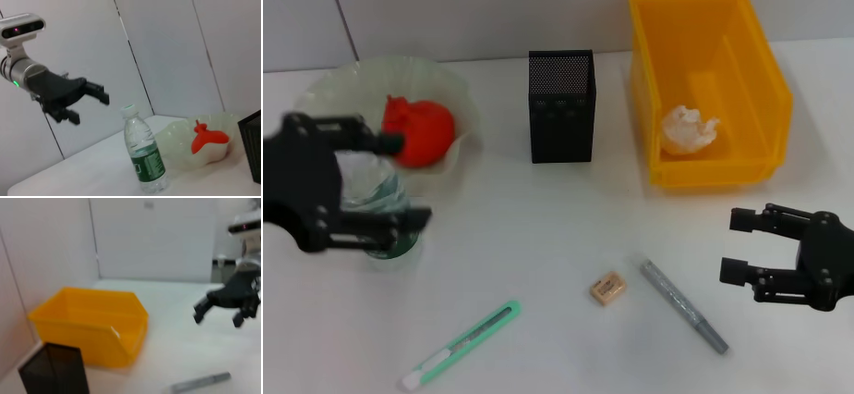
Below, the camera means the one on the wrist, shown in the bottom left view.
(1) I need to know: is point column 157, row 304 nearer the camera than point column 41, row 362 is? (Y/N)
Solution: N.
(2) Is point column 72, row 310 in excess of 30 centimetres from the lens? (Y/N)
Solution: Y.
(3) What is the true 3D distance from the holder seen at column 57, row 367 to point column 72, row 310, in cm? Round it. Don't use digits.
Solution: Twenty-five centimetres.
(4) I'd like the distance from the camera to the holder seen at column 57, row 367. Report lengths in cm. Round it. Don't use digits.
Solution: Forty centimetres.
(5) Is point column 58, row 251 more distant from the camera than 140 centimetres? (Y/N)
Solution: N.
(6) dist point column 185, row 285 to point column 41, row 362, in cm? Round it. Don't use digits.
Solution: Fifty-seven centimetres.
